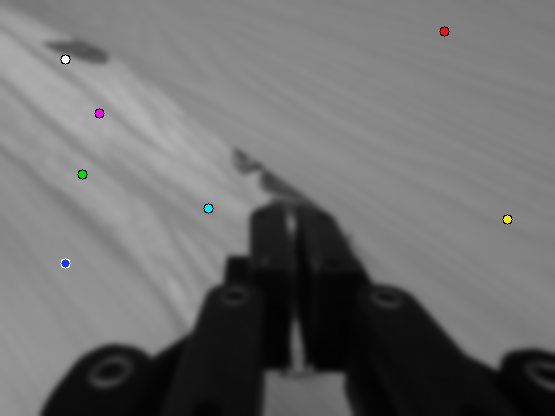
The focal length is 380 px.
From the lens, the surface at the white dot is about 198 mm away.
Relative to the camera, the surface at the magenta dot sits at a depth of 169 mm.
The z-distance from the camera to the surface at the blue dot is 156 mm.
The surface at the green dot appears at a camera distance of 179 mm.
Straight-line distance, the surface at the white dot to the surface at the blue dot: 117 mm.
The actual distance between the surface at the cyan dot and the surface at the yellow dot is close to 130 mm.
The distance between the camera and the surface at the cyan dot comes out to 147 mm.
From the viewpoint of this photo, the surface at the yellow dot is 172 mm away.
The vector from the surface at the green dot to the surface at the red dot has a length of 241 mm.
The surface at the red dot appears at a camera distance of 255 mm.
